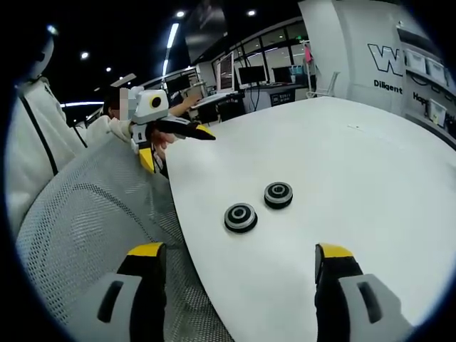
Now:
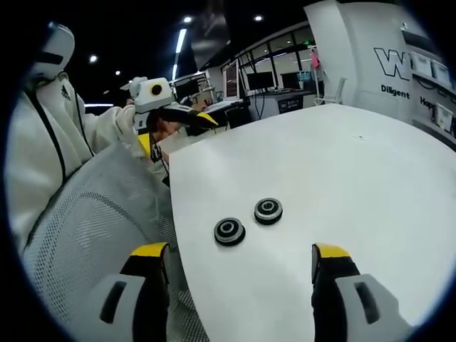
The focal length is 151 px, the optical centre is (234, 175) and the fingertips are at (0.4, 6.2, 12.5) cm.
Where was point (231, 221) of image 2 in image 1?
[243, 206]
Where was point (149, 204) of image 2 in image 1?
[146, 197]
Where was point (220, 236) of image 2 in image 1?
[231, 223]
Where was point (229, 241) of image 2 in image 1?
[241, 228]
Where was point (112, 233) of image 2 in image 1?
[109, 225]
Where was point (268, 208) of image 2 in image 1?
[278, 191]
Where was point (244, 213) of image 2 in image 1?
[253, 197]
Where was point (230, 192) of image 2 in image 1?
[235, 179]
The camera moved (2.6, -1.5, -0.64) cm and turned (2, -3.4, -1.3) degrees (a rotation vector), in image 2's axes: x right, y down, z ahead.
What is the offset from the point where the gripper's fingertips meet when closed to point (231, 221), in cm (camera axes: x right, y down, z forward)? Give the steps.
Same point in image 1: (243, 206)
Lens distortion: small
Corrected for the turn = (243, 206) rotated by (-2, 3.4, 1.3) degrees = (251, 212)
Parallax in x = 251 - 231 = 20 px
Pixels from centre = 251 - 234 = 17 px
Depth = (focal length · move right - pixels from centre · move ahead) / parallax = (151 · 2.6 - 17 · (-0.64)) / 20 = (392.6 - (-10.88)) / 20 = 403.48 / 20 = 20.2 cm
Right of the camera ≈ -0.4 cm
Down from the camera ≈ 6.4 cm
Offset = (right, down, depth) - fingertips = (-0.4, 6.4, 20.2) - (0.4, 6.2, 12.5) = (-0.8, 0.2, 7.7) cm
Would closing now pinch that exact spot? no
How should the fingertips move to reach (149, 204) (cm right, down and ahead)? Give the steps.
Same point in image 1: (146, 197)
Lens distortion: too large to triangulate
Depth ≈ 27.7 cm
Right of the camera ≈ -17.9 cm
Down from the camera ≈ 6.3 cm
Offset = (right, down, depth) - fingertips = (-17.9, 6.3, 27.7) - (0.4, 6.2, 12.5) = (-18.3, 0.1, 15.2) cm
Would closing now pinch that exact spot? no
